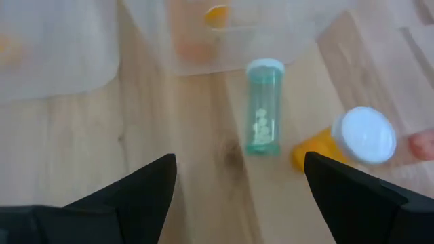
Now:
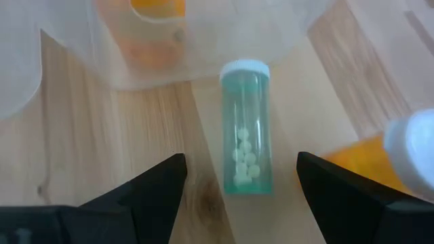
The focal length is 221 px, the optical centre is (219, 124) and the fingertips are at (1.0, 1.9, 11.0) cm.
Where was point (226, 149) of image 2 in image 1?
[248, 123]
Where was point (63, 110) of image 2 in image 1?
[133, 87]
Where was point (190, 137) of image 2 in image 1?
[222, 113]
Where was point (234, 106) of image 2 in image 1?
[256, 92]
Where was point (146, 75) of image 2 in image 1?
[192, 66]
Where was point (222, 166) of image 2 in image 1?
[244, 134]
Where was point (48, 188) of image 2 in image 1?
[125, 139]
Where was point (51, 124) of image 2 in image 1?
[126, 96]
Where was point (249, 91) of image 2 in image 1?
[269, 82]
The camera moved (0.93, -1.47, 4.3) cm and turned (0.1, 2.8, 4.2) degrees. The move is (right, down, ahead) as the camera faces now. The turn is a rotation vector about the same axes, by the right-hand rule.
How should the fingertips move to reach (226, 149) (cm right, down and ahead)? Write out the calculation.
Match in image 1: (248, 123)
Lens distortion: small
Corrected for the turn = (248, 123) rotated by (-0.1, -2.8, -4.2) degrees = (237, 122)
Parallax in y = 122 − 149 = -27 px
Pixels from centre = 122 − 124 = -2 px
Depth = (focal length × move down − pixels from centre × move ahead) ÷ parallax = (221 × (-1.47) − (-2) × 4.3) ÷ (-27) = (-324.87 − (-8.6)) ÷ (-27) = -316.27 ÷ (-27) = 11.7 cm
Right of the camera = (x − centre x) × depth ÷ focal length = (226 − 219) × 11.7 ÷ 221 = 0.4 cm
Down from the camera = (y − centre y) × depth ÷ focal length = (149 − 124) × 11.7 ÷ 221 = 1.3 cm
Offset = (right, down, depth) − fingertips = (0.4, 1.3, 11.7) − (1.0, 1.9, 11.0) = (-0.6, -0.6, 0.7) cm
Between the fingers? maybe
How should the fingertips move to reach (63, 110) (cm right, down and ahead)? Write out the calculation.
Match in image 1: (133, 87)
Lens distortion: small
Corrected for the turn = (133, 87) rotated by (-0.1, -2.8, -4.2) degrees = (118, 94)
Parallax in x = 118 − 63 = 55 px
Pixels from centre = 118 − 219 = -101 px
Depth = (focal length × move right − pixels from centre × move ahead) ÷ parallax = (221 × 0.93 − (-101) × 4.3) ÷ 55 = (205.53 − (-434.3)) ÷ 55 = 639.83 ÷ 55 = 11.6 cm
Right of the camera = (x − centre x) × depth ÷ focal length = (63 − 219) × 11.6 ÷ 221 = -8.2 cm
Down from the camera = (y − centre y) × depth ÷ focal length = (110 − 124) × 11.6 ÷ 221 = -0.7 cm
Offset = (right, down, depth) − fingertips = (-8.2, -0.7, 11.6) − (1.0, 1.9, 11.0) = (-9.2, -2.6, 0.6) cm
Between the fingers? no
